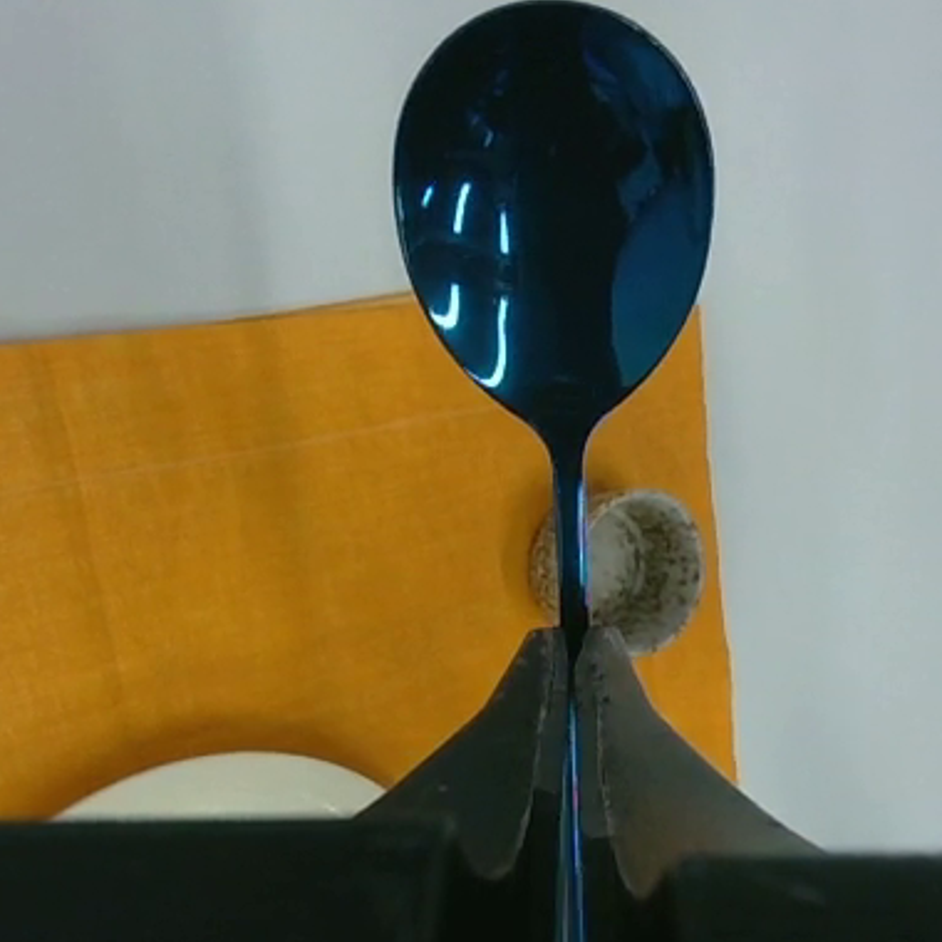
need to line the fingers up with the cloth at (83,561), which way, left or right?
left

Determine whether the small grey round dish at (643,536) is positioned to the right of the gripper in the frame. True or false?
true

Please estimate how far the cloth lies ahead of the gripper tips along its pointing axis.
11.6 cm

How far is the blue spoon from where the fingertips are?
7.2 cm

